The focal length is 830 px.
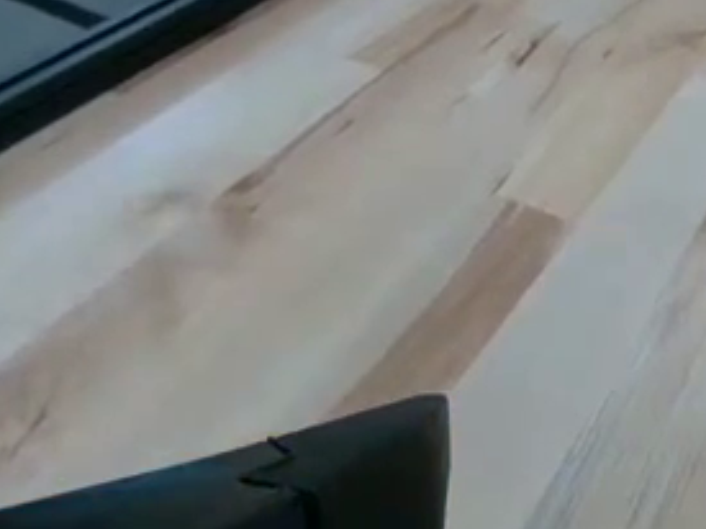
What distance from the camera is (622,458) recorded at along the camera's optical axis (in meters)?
0.251

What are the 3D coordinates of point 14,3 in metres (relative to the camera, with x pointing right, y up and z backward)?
(-0.751, 0.589, -2.067)

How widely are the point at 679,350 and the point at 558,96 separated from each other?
167mm

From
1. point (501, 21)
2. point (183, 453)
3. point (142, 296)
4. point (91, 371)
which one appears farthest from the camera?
point (501, 21)

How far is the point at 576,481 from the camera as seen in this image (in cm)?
24.6

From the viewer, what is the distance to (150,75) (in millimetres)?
428

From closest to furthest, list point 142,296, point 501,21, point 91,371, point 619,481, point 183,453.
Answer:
point 619,481 → point 183,453 → point 91,371 → point 142,296 → point 501,21

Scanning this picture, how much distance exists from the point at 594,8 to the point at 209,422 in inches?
12.94

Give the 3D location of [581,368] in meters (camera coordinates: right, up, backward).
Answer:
(0.079, -0.036, -0.278)

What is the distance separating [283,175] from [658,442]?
19.2cm

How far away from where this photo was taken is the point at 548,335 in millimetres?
290

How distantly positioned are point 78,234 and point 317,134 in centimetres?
10.8

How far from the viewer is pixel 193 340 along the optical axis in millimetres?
300

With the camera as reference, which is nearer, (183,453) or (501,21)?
(183,453)

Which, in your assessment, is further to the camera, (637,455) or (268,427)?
(268,427)

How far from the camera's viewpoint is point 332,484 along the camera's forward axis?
7.2 cm

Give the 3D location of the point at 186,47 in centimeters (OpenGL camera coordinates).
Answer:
(-8.2, 11.0, -44.7)

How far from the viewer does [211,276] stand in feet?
1.062

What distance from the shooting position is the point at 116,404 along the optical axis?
283 mm

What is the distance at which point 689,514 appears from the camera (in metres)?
0.234

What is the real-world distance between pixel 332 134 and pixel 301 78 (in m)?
0.051

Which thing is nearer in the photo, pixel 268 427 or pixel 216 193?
pixel 268 427

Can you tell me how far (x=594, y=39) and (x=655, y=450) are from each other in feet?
0.868
